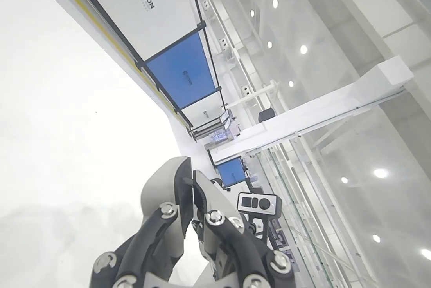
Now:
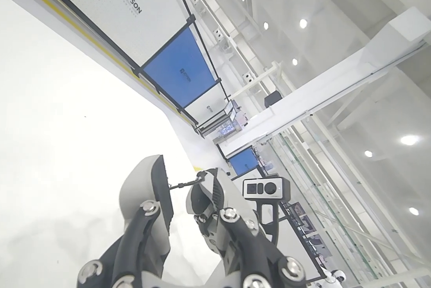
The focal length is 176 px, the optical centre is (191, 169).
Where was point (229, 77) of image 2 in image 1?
[228, 86]
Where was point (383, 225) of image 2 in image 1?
[350, 248]
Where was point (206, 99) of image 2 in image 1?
[204, 104]
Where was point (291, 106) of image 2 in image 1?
[282, 125]
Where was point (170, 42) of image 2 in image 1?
[178, 42]
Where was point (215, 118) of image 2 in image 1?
[210, 124]
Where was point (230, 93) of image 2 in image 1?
[228, 102]
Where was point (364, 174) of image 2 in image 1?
[339, 199]
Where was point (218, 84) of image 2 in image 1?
[218, 92]
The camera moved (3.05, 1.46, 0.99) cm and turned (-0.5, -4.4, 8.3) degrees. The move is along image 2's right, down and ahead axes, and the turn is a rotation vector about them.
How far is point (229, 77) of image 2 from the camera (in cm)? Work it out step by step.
Same point in image 1: (228, 86)
Lens distortion: small
Corrected for the turn = (228, 86) rotated by (0.5, 4.4, -8.3) degrees = (230, 77)
Disparity in x = 230 − 229 = 1 px, too small to triangulate
Estimated depth ≈ 509.1 cm
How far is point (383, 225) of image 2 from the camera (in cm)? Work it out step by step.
Same point in image 1: (350, 248)
Lens distortion: too large to triangulate
Estimated depth ≈ 378.3 cm
